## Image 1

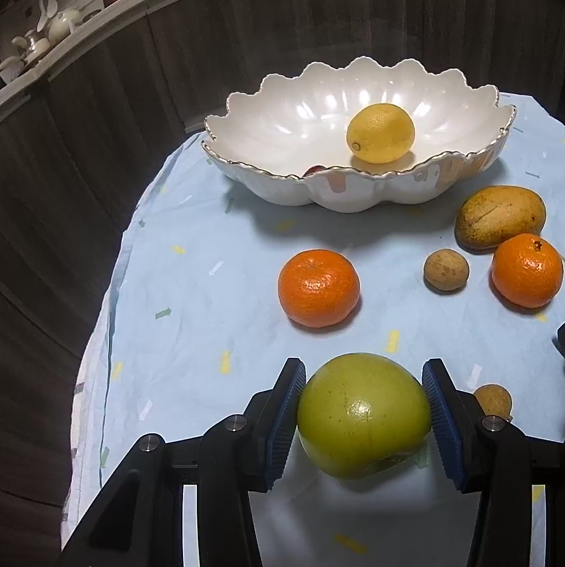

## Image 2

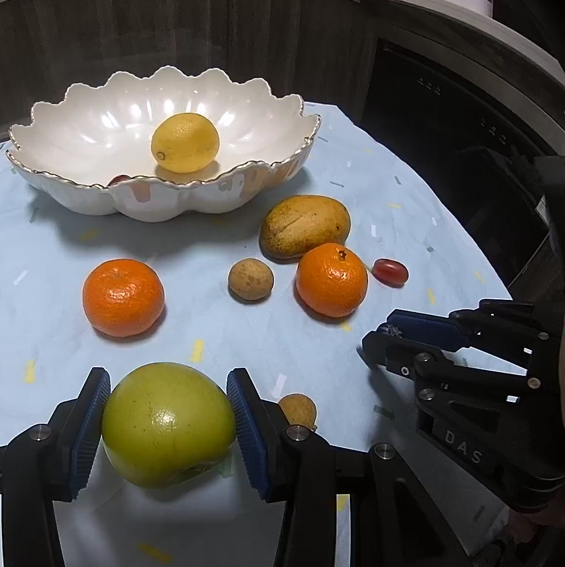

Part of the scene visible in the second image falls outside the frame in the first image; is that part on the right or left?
right
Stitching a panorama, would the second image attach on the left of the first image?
no
